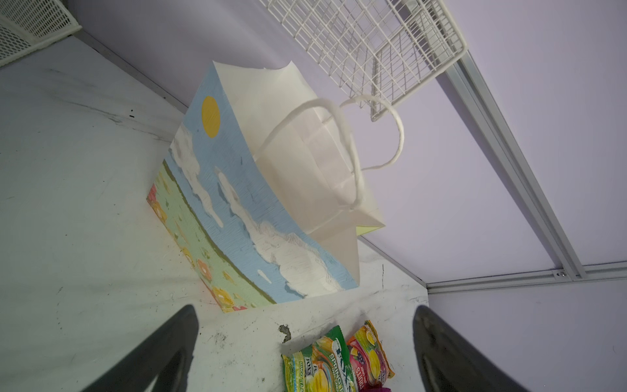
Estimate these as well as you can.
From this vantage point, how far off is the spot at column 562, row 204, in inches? 17.3 inches
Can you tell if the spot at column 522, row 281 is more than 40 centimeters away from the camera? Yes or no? Yes
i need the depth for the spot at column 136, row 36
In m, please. 0.373 meters
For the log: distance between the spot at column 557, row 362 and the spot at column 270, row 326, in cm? 74.3 centimeters
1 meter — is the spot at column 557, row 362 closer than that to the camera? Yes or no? Yes
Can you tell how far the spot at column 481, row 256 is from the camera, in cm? 65.0 centimeters
